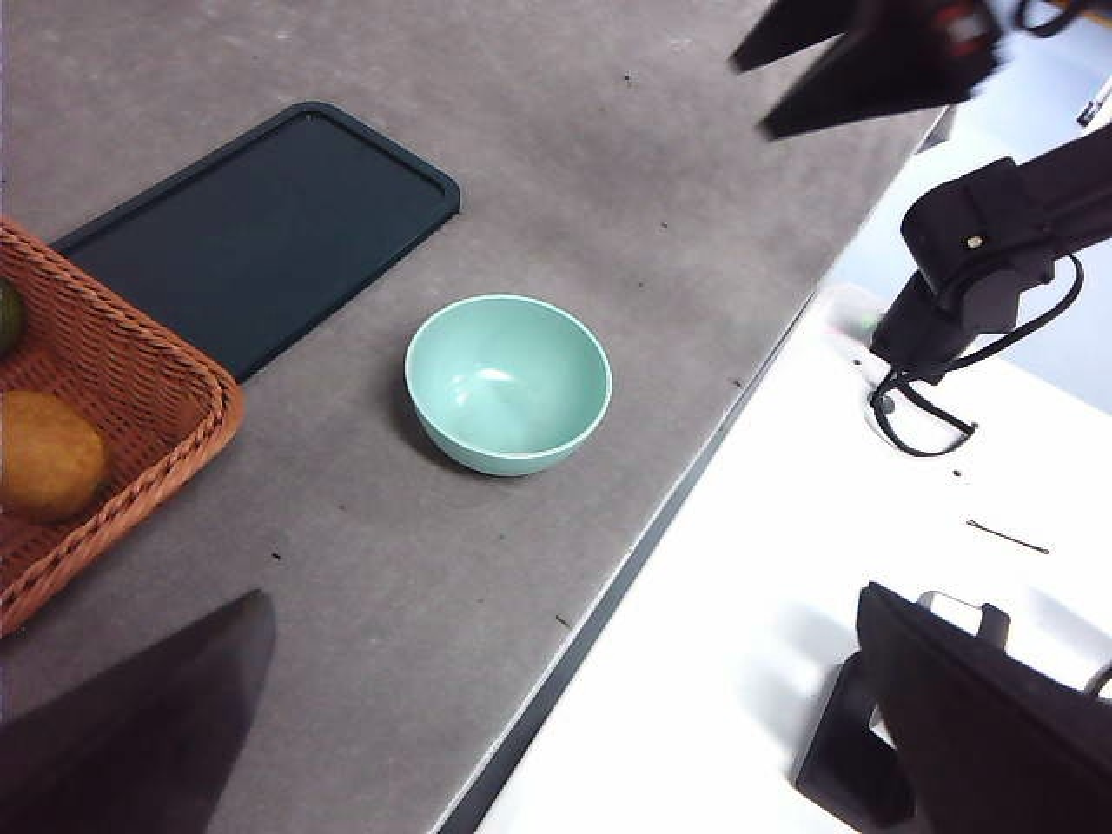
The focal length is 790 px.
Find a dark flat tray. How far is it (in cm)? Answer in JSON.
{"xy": [259, 230], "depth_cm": 55.3}
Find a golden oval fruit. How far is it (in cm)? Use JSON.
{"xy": [9, 318], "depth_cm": 43.2}
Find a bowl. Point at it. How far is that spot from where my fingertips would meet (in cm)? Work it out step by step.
Where the fingertips would meet: at (575, 608), depth ≈ 12.3 cm
Bowl: at (508, 381), depth ≈ 51.4 cm
Ahead = object depth - fingertip depth = 51.4 - 12.3 = 39.1 cm
Right of the fingertips ≈ -4.1 cm
Down from the fingertips ≈ -5.4 cm
Distance = sqrt(ahead^2 + right^2 + down^2) = sqrt(39.1^2 + (-4.1)^2 + (-5.4)^2) = 39.7 cm
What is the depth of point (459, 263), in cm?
57.3
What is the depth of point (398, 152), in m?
0.621
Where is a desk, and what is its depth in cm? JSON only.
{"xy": [659, 209], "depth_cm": 64.5}
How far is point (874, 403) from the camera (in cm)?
55.5
